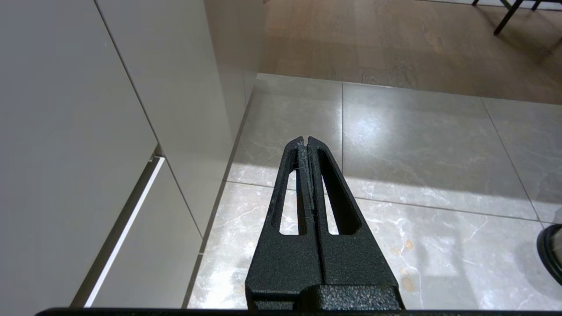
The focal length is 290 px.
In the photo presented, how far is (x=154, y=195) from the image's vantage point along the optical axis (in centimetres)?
42.2

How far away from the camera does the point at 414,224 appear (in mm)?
871

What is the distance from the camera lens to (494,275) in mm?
776

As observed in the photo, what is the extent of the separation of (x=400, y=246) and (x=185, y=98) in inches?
27.47

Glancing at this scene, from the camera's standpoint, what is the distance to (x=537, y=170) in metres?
1.03

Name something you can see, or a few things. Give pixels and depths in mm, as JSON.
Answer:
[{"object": "grey cabinet fronts", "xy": [66, 132], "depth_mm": 251}]

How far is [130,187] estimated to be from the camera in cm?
35.8

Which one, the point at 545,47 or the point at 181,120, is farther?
the point at 545,47

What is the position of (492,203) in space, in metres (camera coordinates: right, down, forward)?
(0.687, 0.137, 0.929)

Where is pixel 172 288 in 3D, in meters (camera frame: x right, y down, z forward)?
(-0.208, 0.241, 0.543)

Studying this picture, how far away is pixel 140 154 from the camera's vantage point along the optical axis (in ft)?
1.22

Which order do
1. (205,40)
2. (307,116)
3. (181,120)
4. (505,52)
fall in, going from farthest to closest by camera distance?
(505,52) → (307,116) → (205,40) → (181,120)

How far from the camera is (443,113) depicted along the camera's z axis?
3.975ft

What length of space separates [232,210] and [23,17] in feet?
2.36

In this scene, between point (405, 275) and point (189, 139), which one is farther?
point (405, 275)

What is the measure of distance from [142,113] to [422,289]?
777mm

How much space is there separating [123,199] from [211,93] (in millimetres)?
340

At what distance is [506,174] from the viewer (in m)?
1.01
